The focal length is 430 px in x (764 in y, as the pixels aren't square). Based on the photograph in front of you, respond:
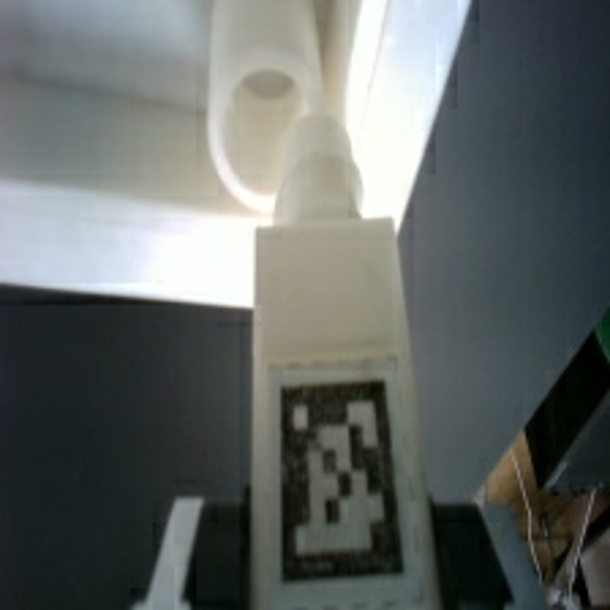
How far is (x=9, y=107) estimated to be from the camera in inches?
5.04

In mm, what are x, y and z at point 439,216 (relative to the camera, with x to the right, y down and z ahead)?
(56, -20, 185)

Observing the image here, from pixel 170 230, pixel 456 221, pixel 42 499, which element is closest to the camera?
pixel 170 230

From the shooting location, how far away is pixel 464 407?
26.4 centimetres

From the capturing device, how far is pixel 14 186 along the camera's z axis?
121 mm

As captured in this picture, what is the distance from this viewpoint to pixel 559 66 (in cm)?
15.5

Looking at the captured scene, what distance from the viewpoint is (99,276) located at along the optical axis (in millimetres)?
139

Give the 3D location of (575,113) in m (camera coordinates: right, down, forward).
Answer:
(0.102, -0.040, 0.165)

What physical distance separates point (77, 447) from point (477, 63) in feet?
0.771

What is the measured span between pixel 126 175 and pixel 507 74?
5.13 inches

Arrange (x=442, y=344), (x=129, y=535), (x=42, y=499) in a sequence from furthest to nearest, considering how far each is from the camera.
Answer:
(x=129, y=535) → (x=42, y=499) → (x=442, y=344)

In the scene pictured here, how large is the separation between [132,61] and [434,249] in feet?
0.426

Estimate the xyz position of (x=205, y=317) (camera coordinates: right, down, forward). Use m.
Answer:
(-0.049, 0.005, 0.203)

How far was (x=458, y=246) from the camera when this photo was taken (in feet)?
0.640

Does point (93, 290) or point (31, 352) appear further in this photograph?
point (31, 352)

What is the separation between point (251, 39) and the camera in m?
0.108

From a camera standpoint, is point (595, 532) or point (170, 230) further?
point (595, 532)

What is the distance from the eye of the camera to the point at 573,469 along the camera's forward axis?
3.067ft

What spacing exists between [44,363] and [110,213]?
0.111 metres

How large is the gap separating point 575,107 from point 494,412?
0.443 feet

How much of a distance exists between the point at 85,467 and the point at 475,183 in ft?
0.768

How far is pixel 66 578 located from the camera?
340 mm
